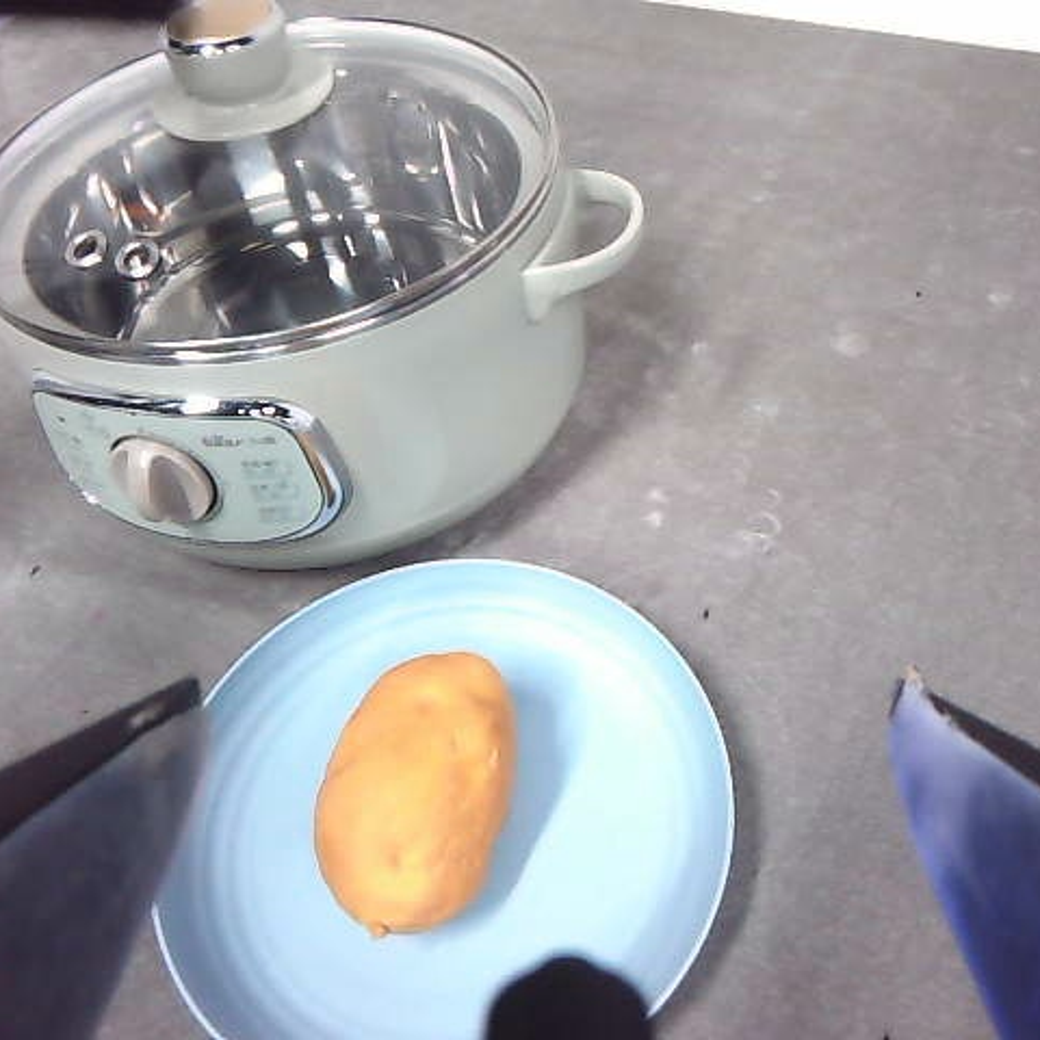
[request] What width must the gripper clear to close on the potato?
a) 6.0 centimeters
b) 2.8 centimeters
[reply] a
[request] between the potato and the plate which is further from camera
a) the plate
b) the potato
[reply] a
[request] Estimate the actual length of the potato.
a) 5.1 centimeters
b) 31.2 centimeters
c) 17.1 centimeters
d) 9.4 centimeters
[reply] d
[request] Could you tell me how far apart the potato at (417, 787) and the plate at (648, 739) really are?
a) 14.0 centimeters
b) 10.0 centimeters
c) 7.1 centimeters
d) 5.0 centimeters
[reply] b
